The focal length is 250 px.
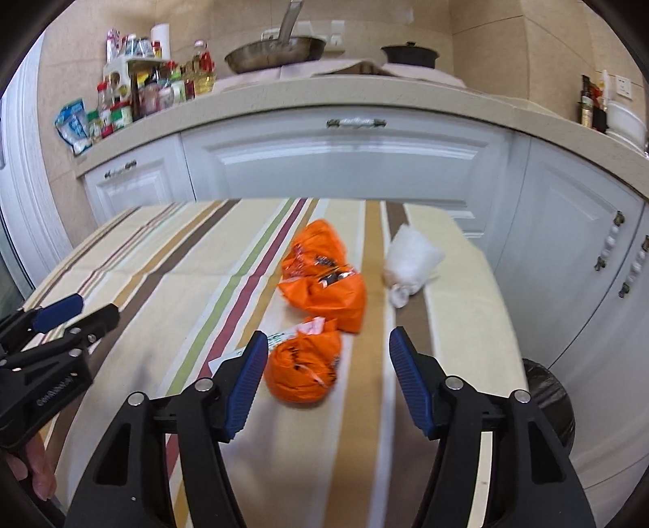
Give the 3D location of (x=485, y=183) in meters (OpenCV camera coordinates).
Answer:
(0.412, -0.234, 0.527)

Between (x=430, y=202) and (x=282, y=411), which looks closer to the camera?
(x=282, y=411)

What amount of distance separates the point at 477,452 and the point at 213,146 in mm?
605

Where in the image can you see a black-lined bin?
(547,401)

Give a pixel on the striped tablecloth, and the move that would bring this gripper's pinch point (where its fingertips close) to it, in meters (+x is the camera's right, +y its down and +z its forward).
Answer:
(162, 284), offset (-0.195, -0.023, 0.115)

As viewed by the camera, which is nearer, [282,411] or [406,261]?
[282,411]

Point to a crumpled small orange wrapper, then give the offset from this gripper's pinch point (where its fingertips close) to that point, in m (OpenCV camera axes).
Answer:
(302, 372), offset (-0.016, 0.019, 0.003)

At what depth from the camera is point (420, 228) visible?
0.317 m

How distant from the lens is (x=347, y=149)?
0.483 meters

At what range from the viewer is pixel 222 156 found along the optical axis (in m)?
0.478

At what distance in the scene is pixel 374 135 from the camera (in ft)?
1.524

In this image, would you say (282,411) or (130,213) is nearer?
(282,411)

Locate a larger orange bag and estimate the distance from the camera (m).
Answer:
(324, 280), 0.186 m

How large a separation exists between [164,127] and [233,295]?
471 millimetres

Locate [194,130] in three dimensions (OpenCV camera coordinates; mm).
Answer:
(-294, -313, 427)

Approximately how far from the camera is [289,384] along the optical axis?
128mm

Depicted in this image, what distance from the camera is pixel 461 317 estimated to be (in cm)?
19.2

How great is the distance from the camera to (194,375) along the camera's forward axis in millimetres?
158

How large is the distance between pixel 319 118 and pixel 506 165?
49.2 centimetres

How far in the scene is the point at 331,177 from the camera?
521mm

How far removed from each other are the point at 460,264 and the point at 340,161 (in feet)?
1.177
